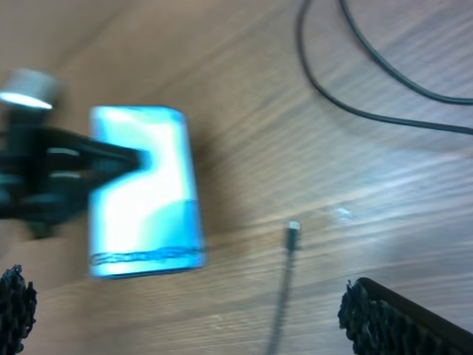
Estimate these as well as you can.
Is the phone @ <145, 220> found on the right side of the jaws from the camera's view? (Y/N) N
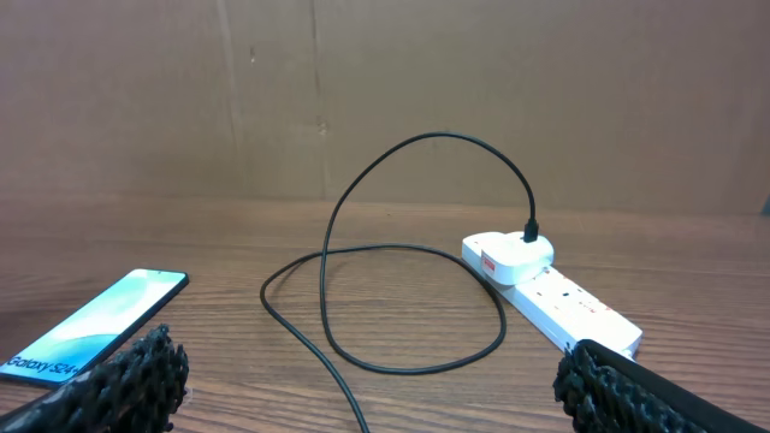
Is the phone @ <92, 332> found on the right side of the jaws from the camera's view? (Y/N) N
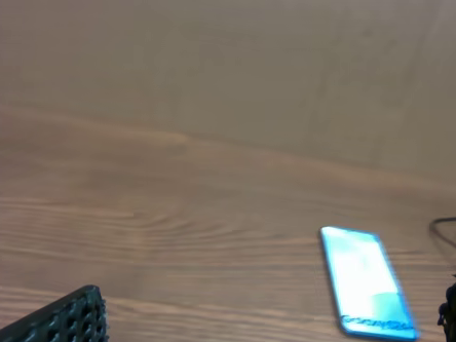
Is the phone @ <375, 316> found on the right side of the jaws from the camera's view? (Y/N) Y
